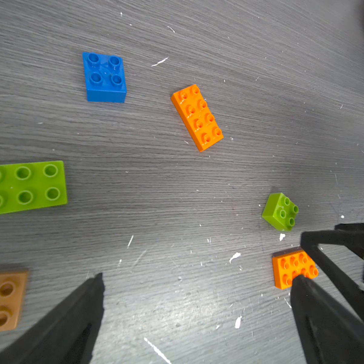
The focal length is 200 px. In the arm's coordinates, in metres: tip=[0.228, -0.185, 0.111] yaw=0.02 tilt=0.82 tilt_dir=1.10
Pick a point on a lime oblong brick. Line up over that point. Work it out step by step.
Lime oblong brick: at (5, 190)
Going straight down, the gripper lands at: (144, 261)
Gap right in the picture ≈ -0.100 m
Gap up in the picture ≈ 0.050 m
Picture right, in the arm's axes = (cos(yaw), sin(yaw)) = (cos(0.02), sin(0.02)) = (1.000, 0.020)
Picture up, in the arm's axes = (-sin(yaw), cos(yaw)) = (-0.020, 1.000)
Move = gap right × picture right + gap up × picture up = -0.100 × (1.000, 0.020) + 0.050 × (-0.020, 1.000) = (-0.101, 0.048) m
New position = tip + move = (0.228, -0.185) + (-0.101, 0.048) = (0.127, -0.137) m
Length of the move = √((-0.101)² + 0.048²) = 0.112 m
Lined up to begin with (within 0.02 m)? 0.112 ≥ 0.02, so no
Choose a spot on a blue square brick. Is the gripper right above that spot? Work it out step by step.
Blue square brick: at (105, 77)
Going straight down, the gripper lands at: (144, 261)
Gap right in the picture ≈ -0.046 m
Gap up in the picture ≈ 0.142 m
Picture right, in the arm's axes = (cos(yaw), sin(yaw)) = (cos(0.02), sin(0.02)) = (1.000, 0.020)
Picture up, in the arm's axes = (-sin(yaw), cos(yaw)) = (-0.020, 1.000)
Move = gap right × picture right + gap up × picture up = -0.046 × (1.000, 0.020) + 0.142 × (-0.020, 1.000) = (-0.049, 0.141) m
New position = tip + move = (0.228, -0.185) + (-0.049, 0.141) = (0.179, -0.044) m
Length of the move = √((-0.049)² + 0.141²) = 0.149 m
Lined up (within 0.02 m)? 0.149 ≥ 0.02, so no
